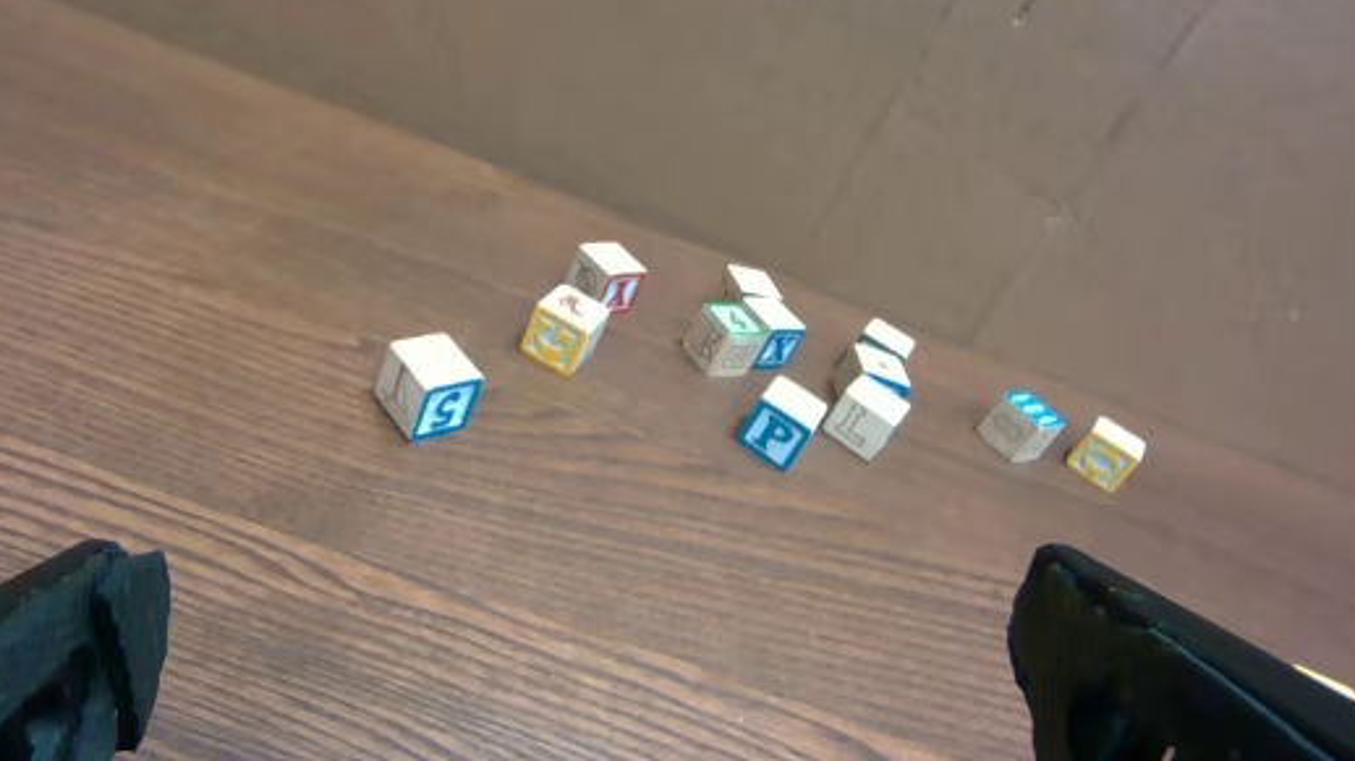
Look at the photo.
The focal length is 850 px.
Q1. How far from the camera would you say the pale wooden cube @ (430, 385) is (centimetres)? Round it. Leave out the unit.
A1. 34

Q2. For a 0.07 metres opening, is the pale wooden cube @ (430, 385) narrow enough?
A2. yes

